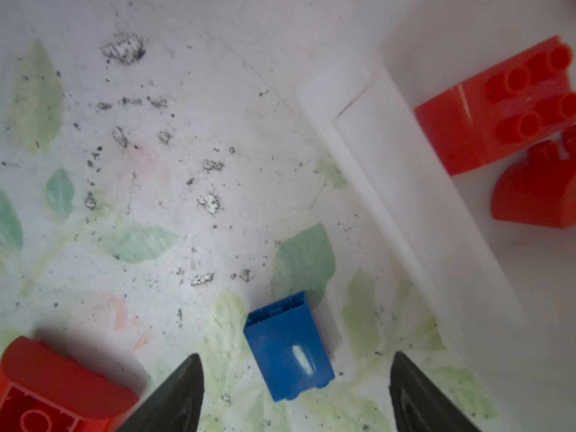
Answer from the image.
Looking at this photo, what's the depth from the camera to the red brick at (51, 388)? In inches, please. 4.5in
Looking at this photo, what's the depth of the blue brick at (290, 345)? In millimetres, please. 115mm
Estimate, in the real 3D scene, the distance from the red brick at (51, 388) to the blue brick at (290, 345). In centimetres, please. 11.3cm
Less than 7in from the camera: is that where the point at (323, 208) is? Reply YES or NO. YES
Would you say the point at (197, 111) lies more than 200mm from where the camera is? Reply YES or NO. NO
